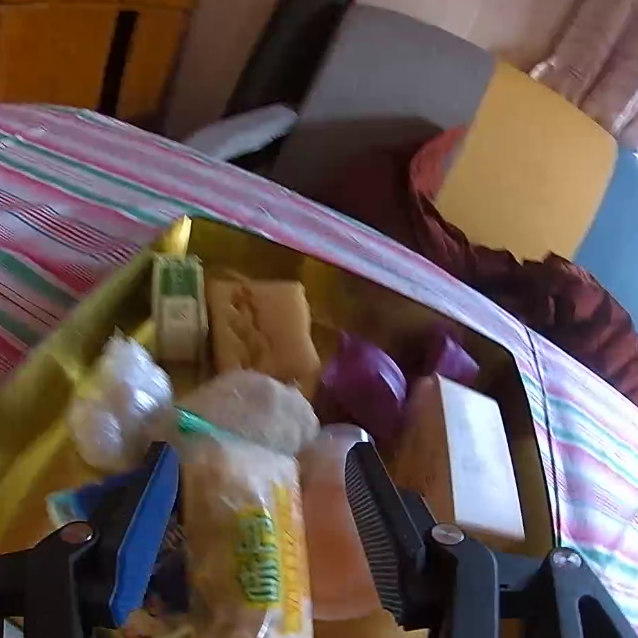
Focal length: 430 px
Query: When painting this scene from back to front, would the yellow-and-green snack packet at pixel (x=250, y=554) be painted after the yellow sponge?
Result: Yes
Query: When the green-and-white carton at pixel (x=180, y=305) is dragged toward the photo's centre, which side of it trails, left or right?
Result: Left
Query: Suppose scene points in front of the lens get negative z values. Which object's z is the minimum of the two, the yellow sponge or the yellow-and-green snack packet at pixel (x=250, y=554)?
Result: The yellow sponge
